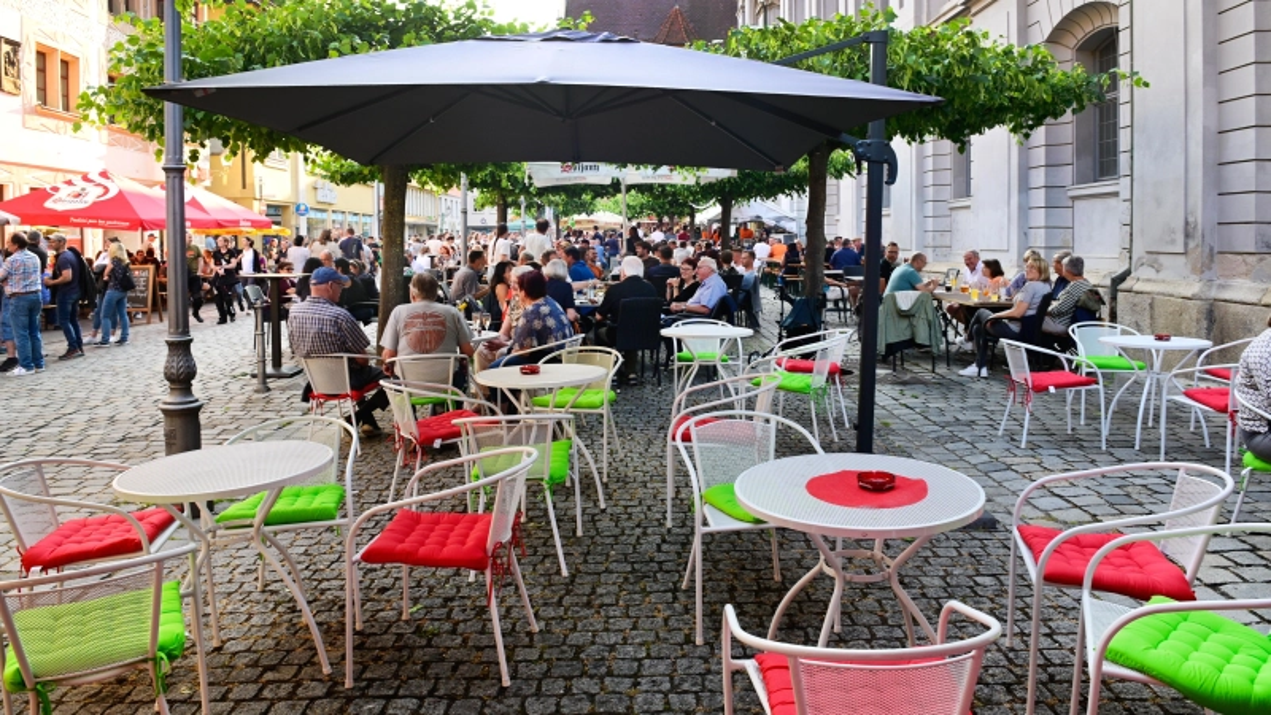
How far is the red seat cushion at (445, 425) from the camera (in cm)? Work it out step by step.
Edges: (417, 430), (477, 414)
Actual size ≈ 35.6 cm
Size in the image = √((477 − 417)² + (430 − 414)²) = 62 px
Focal length ≈ 1020 px
Distance = focal length × actual size / size in the image = 1020 × 35.6 / 62 = 585.7 cm
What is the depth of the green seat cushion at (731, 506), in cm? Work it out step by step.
Edges: (706, 488), (762, 521)
Actual size ≈ 27.5 cm
Size in the image = √((762 − 706)² + (521 − 488)²) = 65 px
Distance = focal length × actual size / size in the image = 1020 × 27.5 / 65 = 431.5 cm
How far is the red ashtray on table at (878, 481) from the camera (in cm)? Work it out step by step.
Edges: (856, 480), (896, 480)
Actual size ≈ 13.5 cm
Size in the image = 896 − 856 = 40 px
Distance = focal length × actual size / size in the image = 1020 × 13.5 / 40 = 344.2 cm
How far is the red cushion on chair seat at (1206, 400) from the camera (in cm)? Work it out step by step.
Edges: (1183, 395), (1230, 394)
Actual size ≈ 29.4 cm
Size in the image = √((1230 − 1183)² + (395 − 394)²) = 47 px
Distance = focal length × actual size / size in the image = 1020 × 29.4 / 47 = 638.0 cm
